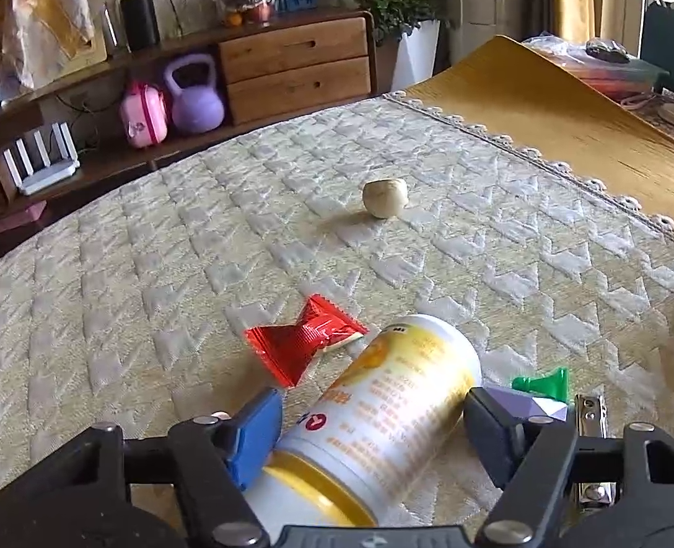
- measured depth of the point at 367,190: 0.305 m.
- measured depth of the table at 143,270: 0.300 m.
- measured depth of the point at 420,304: 0.243 m.
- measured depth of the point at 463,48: 1.613 m.
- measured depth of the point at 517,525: 0.057 m.
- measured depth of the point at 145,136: 1.398 m.
